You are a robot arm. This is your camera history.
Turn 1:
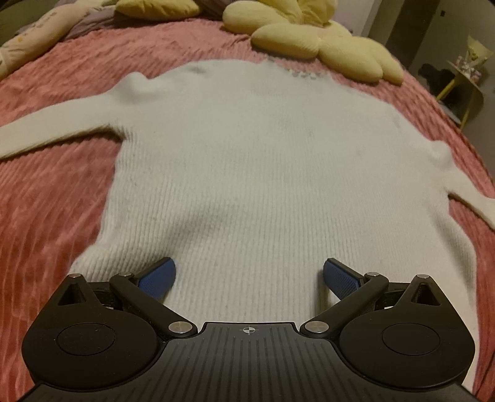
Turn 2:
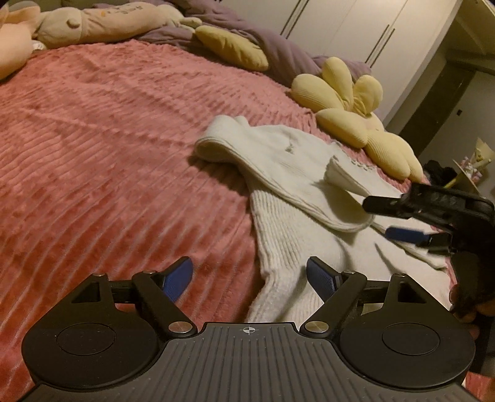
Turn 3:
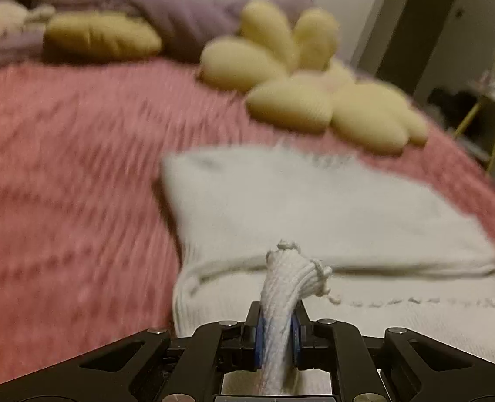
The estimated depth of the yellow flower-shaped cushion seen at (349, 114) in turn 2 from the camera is 54.7 cm.
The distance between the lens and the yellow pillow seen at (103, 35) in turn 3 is 60.3 cm.
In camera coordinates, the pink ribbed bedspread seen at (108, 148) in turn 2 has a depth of 20.2 cm.
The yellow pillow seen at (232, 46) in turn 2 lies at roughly 63.5 cm from the camera.
